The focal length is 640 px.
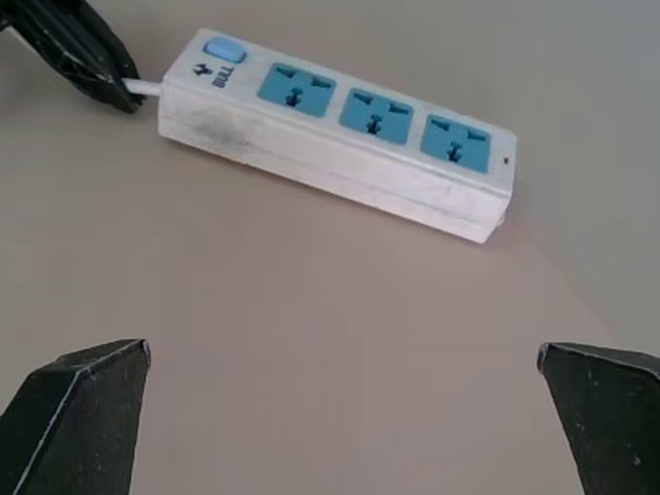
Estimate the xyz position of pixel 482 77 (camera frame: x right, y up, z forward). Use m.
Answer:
(0.106, 0.119, 0.464)

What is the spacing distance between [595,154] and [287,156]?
22.6cm

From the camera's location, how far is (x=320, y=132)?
1.056ft

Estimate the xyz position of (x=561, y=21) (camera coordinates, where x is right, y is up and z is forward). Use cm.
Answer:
(19.2, 18.7, 55.5)

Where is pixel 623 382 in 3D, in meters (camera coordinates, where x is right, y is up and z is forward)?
(0.037, -0.017, 0.082)

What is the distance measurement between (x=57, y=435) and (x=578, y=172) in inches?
16.09

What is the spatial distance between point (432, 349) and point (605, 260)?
13.8cm

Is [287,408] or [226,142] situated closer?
[287,408]

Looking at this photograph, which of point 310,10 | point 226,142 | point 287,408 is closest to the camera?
point 287,408

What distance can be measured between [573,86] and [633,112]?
4.8 cm

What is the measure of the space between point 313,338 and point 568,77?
0.326 metres

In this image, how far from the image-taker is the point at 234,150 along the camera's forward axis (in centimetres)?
33.3

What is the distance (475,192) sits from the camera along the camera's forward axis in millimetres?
328

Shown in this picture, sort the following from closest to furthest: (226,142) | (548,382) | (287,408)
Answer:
(548,382), (287,408), (226,142)

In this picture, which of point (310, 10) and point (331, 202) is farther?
point (310, 10)

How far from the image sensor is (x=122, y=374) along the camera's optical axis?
89 mm

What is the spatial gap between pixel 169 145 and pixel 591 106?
0.309 m

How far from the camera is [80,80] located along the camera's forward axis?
1.056 feet

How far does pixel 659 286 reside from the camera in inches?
14.65

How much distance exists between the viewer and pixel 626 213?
40.8cm

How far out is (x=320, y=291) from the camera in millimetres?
307

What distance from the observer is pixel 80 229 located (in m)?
0.293
